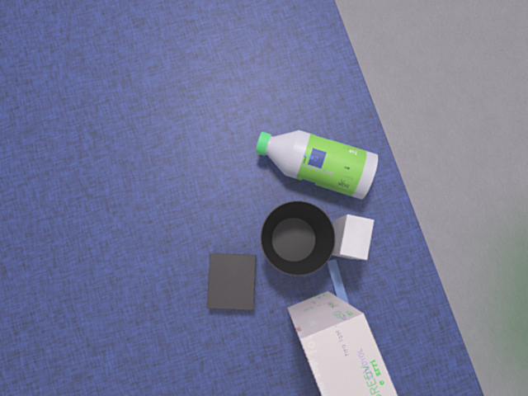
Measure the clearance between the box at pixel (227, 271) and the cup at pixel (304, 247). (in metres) 0.021 m
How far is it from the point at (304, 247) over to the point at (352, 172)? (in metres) 0.124 m
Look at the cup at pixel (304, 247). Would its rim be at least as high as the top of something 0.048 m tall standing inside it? yes
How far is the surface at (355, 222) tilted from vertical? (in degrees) 90 deg
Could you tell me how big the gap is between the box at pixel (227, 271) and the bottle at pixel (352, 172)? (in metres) 0.115 m
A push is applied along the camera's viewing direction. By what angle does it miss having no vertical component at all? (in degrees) 82 deg
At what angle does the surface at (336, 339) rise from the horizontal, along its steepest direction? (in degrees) 0 deg
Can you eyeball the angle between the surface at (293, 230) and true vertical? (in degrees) 90 deg
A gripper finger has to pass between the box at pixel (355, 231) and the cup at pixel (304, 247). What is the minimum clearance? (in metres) 0.005 m
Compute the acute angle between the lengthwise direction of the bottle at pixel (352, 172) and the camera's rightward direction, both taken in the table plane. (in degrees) 18 deg
